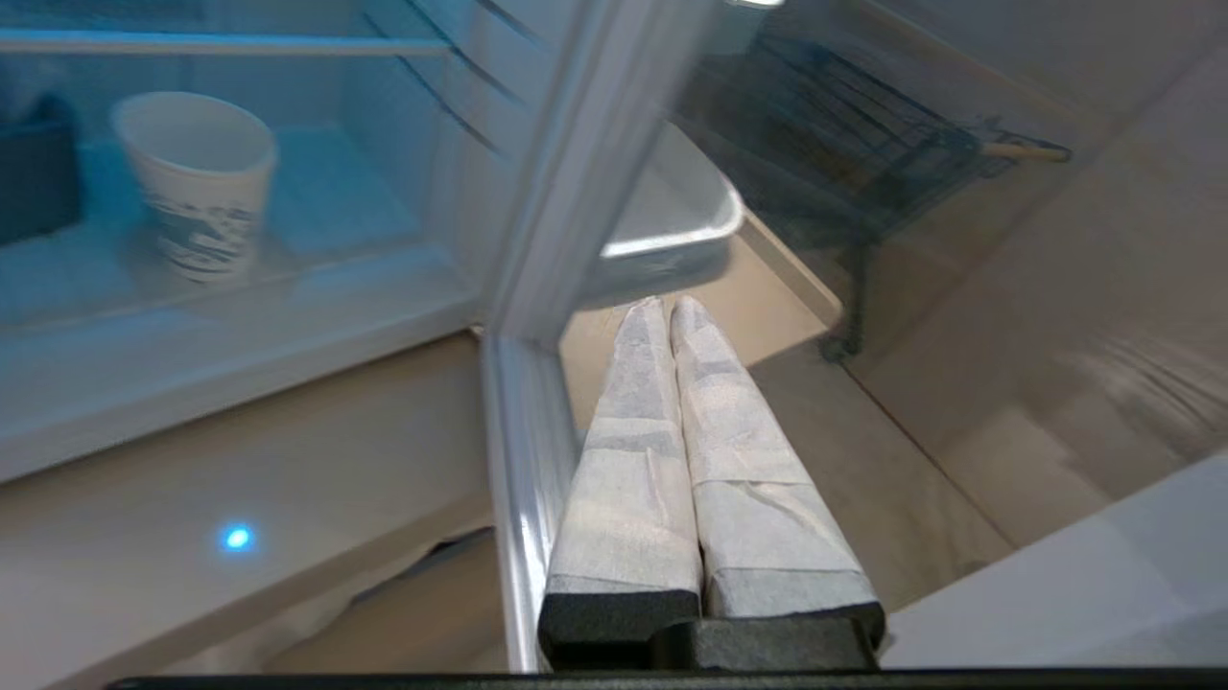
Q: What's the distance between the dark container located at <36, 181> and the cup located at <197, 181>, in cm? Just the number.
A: 10.6
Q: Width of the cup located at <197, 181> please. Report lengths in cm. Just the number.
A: 8.0
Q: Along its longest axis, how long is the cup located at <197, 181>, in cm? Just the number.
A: 11.5
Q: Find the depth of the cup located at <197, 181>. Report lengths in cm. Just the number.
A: 36.3
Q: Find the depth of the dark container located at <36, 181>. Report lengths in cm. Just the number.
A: 37.6
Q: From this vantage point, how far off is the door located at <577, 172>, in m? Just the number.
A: 0.378
